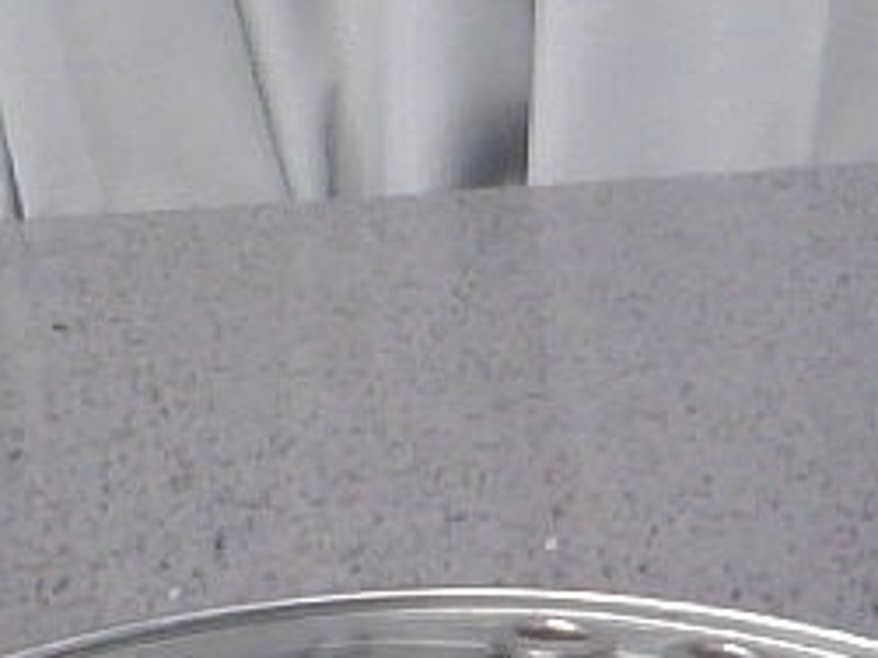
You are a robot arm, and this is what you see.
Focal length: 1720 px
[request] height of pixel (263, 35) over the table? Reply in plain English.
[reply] It's 2.1 in up.
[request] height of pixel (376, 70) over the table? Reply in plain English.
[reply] Its height is 1.6 in.
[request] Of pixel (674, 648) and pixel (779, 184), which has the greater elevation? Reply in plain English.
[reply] Pixel (674, 648) is higher.
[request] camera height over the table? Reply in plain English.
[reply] The camera is at 7.3 in.
